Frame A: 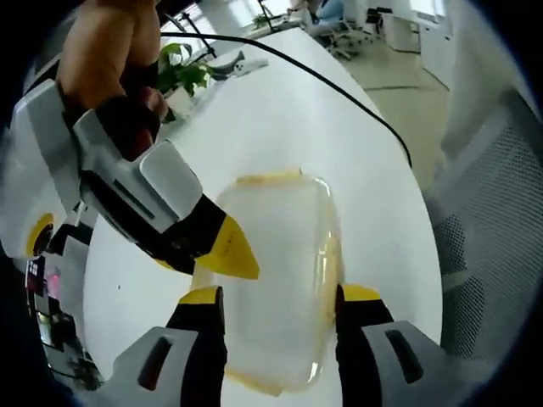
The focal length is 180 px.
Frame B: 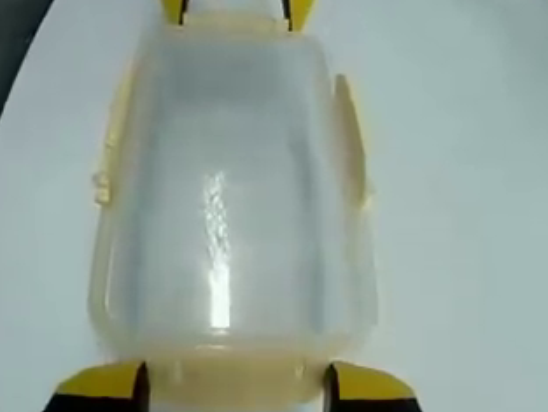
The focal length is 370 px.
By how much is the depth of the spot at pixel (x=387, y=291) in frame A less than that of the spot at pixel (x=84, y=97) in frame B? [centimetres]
10.3 cm.

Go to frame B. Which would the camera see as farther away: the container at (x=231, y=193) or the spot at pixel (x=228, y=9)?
The spot at pixel (x=228, y=9).

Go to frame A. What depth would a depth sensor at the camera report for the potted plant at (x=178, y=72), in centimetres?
38.9 cm.

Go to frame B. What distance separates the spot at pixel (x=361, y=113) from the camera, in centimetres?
27.6 cm.

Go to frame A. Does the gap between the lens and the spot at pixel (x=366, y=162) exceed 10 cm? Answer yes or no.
Yes.

